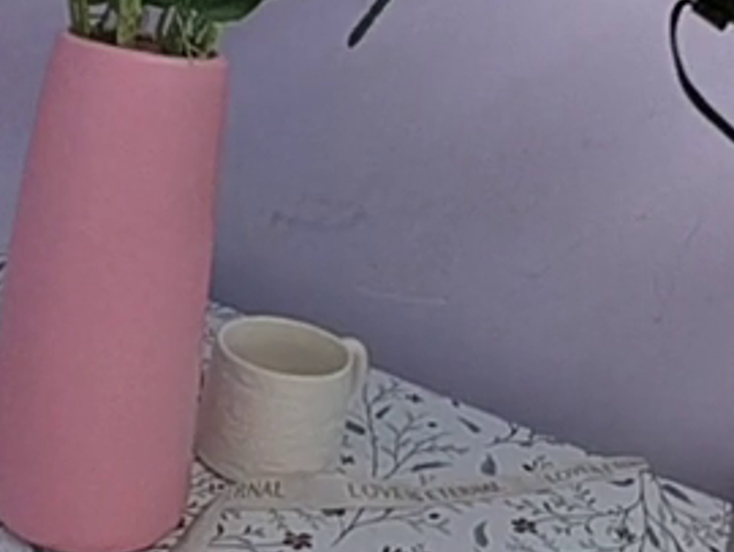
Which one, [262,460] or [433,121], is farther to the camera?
[433,121]

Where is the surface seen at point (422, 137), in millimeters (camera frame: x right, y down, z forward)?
(48, -122, 807)

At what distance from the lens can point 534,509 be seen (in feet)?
2.086

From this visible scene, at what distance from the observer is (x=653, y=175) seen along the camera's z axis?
0.726 m

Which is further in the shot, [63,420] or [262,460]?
[262,460]

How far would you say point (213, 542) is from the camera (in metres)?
0.527

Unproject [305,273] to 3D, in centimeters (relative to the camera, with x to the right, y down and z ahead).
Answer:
(-5.9, -0.3, 89.1)

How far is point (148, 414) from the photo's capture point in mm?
462

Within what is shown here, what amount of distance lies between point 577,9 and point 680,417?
35.7 centimetres

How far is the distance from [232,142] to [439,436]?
36.5cm

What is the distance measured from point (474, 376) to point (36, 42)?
1.666ft

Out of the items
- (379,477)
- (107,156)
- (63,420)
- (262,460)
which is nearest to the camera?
(107,156)

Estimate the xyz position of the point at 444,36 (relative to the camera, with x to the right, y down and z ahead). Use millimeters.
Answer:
(65, -205, 775)

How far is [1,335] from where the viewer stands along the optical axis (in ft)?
1.504

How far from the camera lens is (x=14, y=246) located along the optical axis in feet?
1.454

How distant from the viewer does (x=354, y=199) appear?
33.47 inches

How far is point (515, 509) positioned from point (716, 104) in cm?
35.2

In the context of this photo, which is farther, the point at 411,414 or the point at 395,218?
the point at 395,218

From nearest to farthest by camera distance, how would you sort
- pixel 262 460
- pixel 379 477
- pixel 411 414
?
1. pixel 262 460
2. pixel 379 477
3. pixel 411 414

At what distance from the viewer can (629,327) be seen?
763 millimetres

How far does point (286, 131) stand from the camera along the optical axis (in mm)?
864

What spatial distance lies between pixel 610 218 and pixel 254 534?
1.299 feet

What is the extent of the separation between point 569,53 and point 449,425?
318 mm
